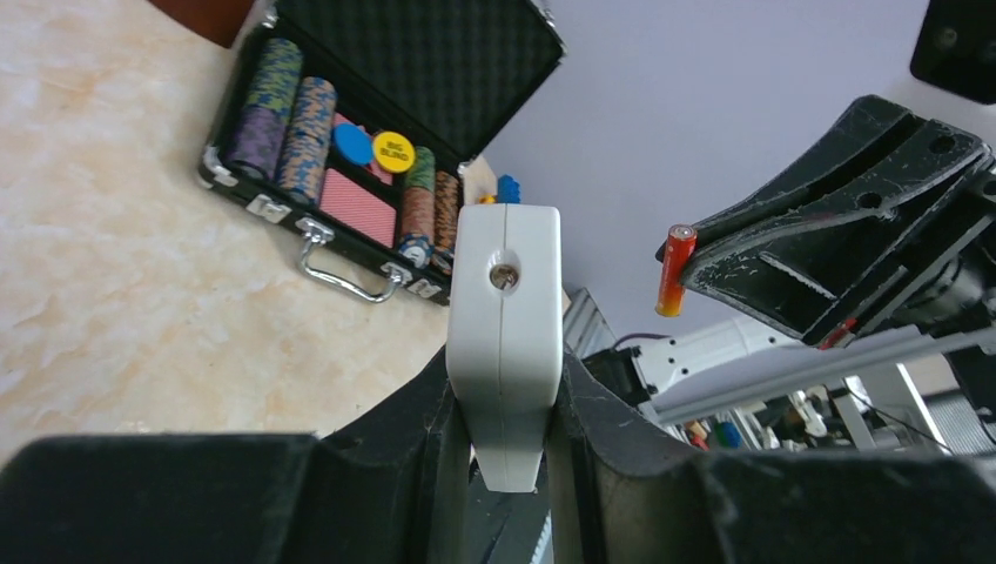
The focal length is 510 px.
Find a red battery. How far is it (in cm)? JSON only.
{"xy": [682, 235], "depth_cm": 19.1}
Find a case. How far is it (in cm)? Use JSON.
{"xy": [437, 65], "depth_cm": 61.2}
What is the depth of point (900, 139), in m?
0.21
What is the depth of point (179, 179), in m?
0.41
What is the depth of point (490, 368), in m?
0.09
